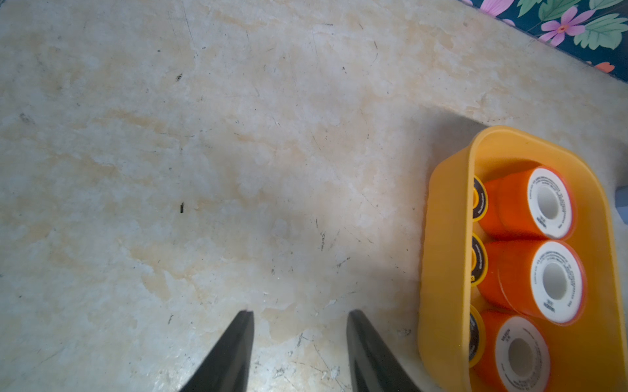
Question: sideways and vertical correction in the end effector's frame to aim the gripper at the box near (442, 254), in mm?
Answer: The gripper should go 126 mm right and 47 mm down.

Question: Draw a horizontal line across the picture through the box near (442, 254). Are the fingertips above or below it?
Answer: The fingertips appear below the box near (442, 254) in the picture.

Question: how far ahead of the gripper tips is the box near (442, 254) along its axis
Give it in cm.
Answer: About 9.5 cm, forward only.

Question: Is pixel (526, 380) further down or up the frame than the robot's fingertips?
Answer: Pixel (526, 380) is further down in the frame.

